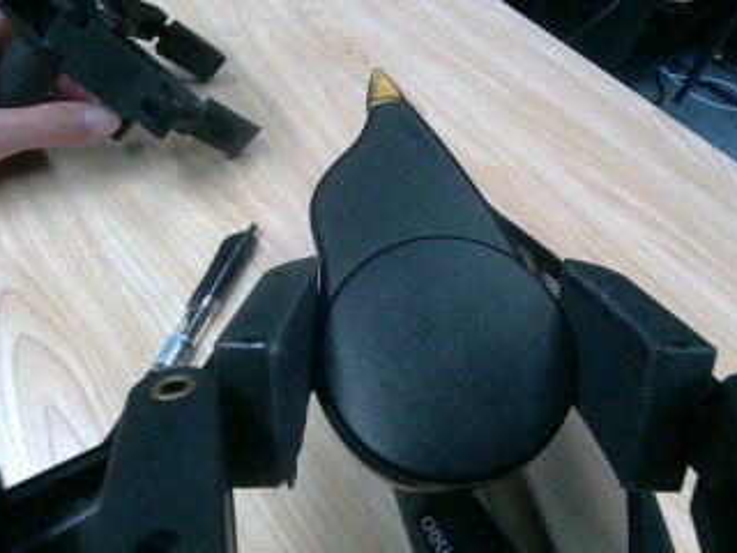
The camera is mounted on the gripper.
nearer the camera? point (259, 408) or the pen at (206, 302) point (259, 408)
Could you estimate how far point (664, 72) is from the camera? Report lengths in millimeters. about 1603 millimeters
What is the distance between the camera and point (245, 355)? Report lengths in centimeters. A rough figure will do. about 7 centimeters
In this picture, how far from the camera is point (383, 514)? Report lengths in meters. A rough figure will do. about 0.20 meters
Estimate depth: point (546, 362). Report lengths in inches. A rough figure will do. about 3 inches
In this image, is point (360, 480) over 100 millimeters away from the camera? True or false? true
